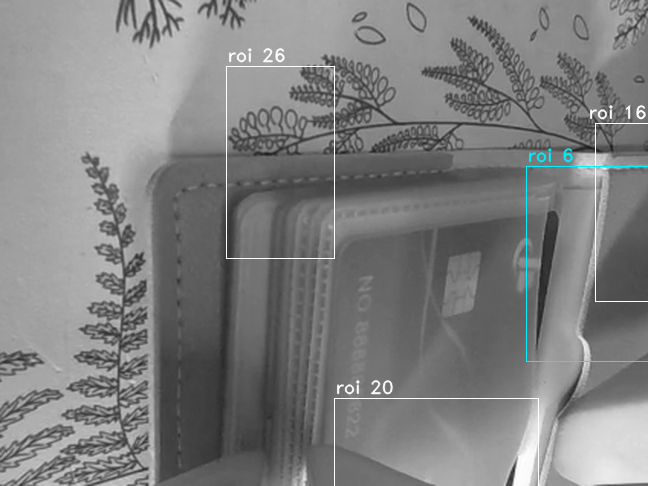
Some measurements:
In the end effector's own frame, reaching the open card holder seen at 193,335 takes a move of one centimetre left, two centimetres up and zero centimetres forward.
